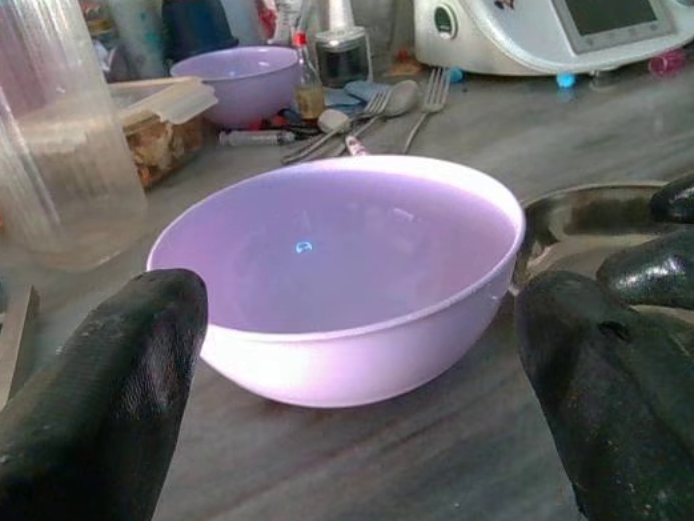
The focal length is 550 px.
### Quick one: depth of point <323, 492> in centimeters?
17.2 cm.

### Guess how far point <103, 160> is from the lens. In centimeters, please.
32.8 cm.

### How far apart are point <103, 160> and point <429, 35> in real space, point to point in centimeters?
44.4 cm.

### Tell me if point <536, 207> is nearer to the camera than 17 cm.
No.

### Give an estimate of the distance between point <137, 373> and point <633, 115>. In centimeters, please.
48.9 cm.

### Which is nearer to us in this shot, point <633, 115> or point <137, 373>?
Point <137, 373>.

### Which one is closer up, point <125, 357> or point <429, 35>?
Point <125, 357>.

